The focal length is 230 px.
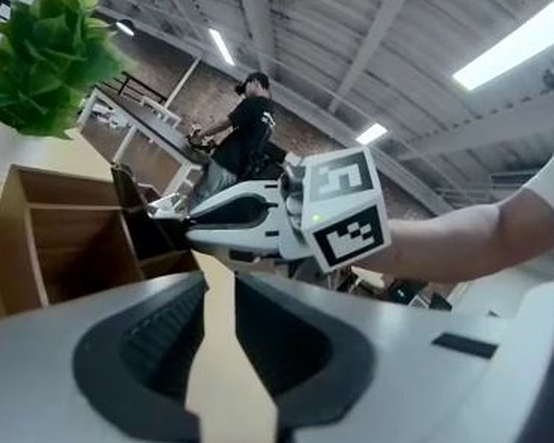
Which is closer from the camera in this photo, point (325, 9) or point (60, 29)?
point (60, 29)

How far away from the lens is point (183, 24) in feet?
10.922

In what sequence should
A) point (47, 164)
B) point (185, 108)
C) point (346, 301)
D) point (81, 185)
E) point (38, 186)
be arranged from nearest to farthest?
point (346, 301) → point (38, 186) → point (81, 185) → point (47, 164) → point (185, 108)

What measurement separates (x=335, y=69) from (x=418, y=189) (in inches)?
122.37

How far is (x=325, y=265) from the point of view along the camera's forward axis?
207 mm

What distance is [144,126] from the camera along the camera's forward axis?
1.259 m

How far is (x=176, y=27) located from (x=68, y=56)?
5.578 m

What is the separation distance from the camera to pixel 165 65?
372.4cm

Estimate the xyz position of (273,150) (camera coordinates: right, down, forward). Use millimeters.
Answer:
(-18, -797, 2521)

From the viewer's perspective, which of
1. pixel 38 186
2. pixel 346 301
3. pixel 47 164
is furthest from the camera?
pixel 47 164

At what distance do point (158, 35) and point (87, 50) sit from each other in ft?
18.791

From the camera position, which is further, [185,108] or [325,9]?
[185,108]

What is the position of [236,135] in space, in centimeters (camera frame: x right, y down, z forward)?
(-29.7, -64.7, 162.1)

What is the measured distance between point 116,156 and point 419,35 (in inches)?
138.14

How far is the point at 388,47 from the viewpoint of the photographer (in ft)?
6.844

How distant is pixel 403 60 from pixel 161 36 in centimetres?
493.5

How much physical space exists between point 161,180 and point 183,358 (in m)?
3.081

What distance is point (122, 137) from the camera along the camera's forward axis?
2.979m

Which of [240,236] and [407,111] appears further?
[407,111]

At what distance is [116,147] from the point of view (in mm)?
2476

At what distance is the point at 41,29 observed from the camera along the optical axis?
95 millimetres

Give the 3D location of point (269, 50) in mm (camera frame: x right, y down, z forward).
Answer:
(-4, -2986, 3296)

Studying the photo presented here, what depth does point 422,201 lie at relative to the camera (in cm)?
477.5
